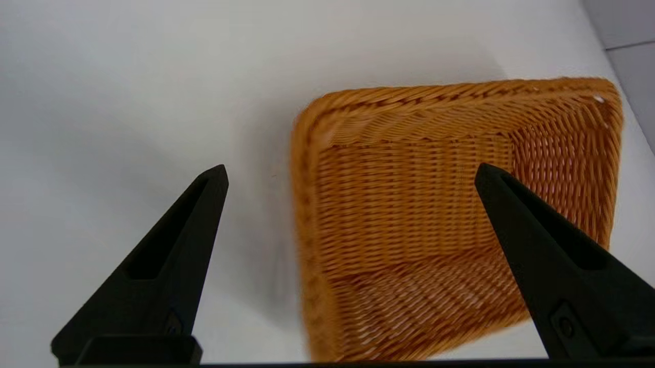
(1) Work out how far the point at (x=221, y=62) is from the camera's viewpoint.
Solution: Maybe 9.4 in.
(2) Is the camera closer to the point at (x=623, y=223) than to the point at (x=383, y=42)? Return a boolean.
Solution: False
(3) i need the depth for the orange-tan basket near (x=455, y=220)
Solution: About 12.7 in from the camera.
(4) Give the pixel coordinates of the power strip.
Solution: I don't see the power strip anywhere in the frame.
